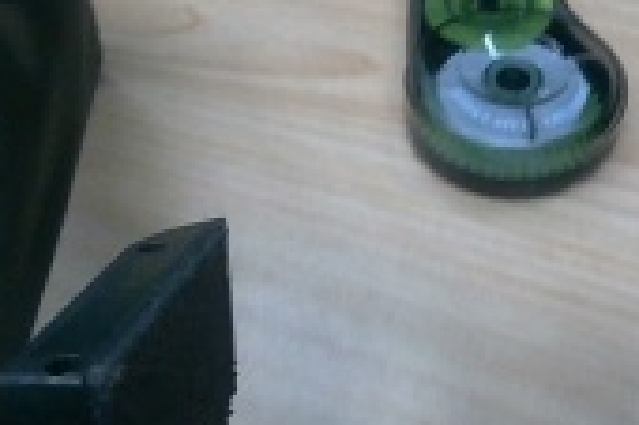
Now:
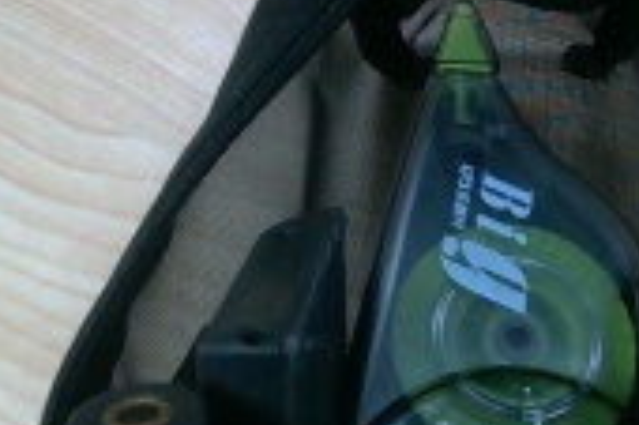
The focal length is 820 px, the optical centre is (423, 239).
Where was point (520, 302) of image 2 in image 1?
out of view
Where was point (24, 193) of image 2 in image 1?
out of view
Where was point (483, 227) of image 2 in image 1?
out of view
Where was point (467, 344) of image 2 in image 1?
out of view
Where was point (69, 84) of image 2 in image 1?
out of view
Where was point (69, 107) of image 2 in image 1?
out of view
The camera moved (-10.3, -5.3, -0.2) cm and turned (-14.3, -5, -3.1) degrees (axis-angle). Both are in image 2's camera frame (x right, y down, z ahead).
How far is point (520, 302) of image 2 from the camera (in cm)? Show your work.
In image 1: out of view, so can't triangulate
Depth by eye: about 8.7 cm
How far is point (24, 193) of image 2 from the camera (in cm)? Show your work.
In image 1: out of view, so can't triangulate
Depth by eye: about 19.0 cm
